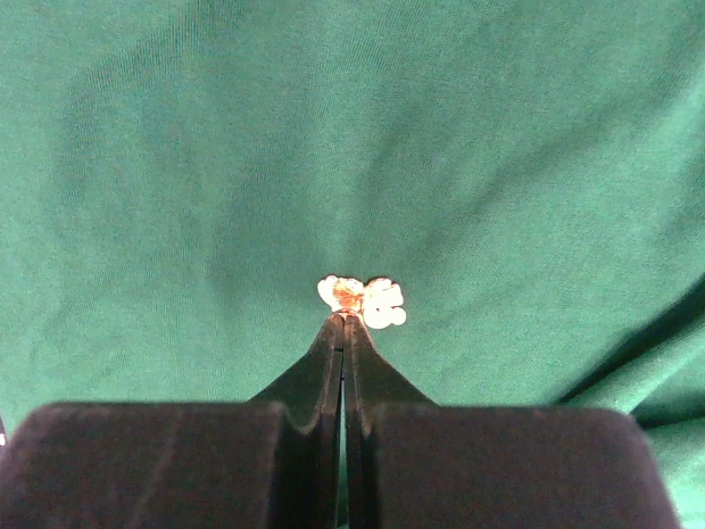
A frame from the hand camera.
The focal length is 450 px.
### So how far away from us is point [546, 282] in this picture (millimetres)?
149

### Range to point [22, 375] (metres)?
0.184

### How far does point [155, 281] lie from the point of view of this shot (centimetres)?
15.8

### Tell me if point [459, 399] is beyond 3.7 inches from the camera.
yes

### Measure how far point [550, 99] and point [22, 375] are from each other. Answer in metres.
0.222

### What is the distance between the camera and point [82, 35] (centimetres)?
11.8

